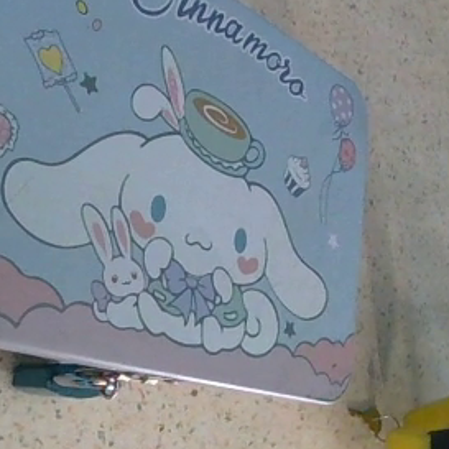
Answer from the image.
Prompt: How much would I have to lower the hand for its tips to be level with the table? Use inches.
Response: I'd estimate 5.7in.

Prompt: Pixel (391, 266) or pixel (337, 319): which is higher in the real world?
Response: Pixel (337, 319) is higher.

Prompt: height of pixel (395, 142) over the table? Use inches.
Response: It's 0.0in up.

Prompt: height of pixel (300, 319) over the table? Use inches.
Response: It's 2.9in up.

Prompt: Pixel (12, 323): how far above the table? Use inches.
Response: It's 2.9in up.

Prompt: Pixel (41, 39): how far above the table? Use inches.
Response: It's 3.0in up.

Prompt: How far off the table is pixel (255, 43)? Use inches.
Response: It's 3.0in up.

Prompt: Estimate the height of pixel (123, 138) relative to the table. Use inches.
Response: It's 2.9in up.

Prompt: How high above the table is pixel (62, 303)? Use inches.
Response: Its height is 2.9in.

